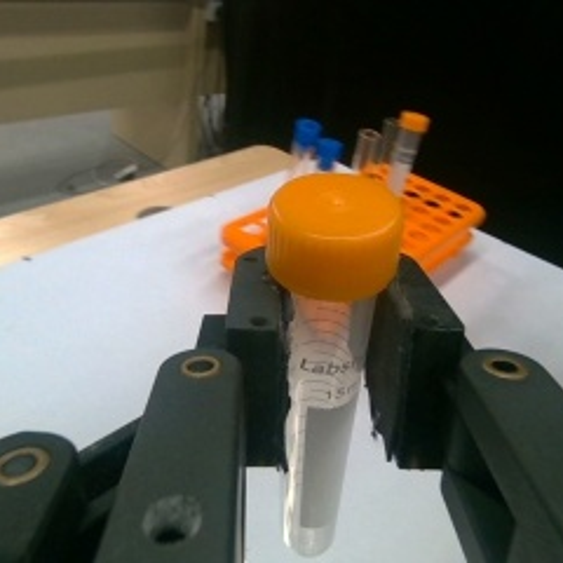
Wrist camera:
Question: Wider than 0.4 inches? I mean the orange cap at 334,214.
[A] No [B] Yes
Answer: B

Question: Depth estimate for the orange cap at 334,214, please.
[A] 7.4 inches [B] 3.3 inches [C] 5.0 inches
Answer: B

Question: Distance of the orange rack from the lens?
[A] 18.3 inches [B] 40.2 inches [C] 12.4 inches [D] 27.1 inches
Answer: A

